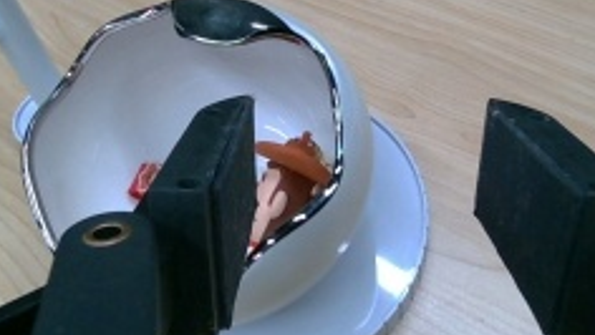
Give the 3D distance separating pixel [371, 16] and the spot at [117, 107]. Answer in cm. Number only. 19.4
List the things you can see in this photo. A white bowl-like container with a shiny wavy rim, a small figure with brown hair and an orange-brown hat, a small red object, a pale round plate or base, a wood-grain surface and two black gripper jaws are in view.
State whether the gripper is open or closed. The gripper is open, with a wide gap between its two black jaws.
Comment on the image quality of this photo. The photo is fairly bright but low in resolution and slightly soft, with glare on the shiny surfaces.
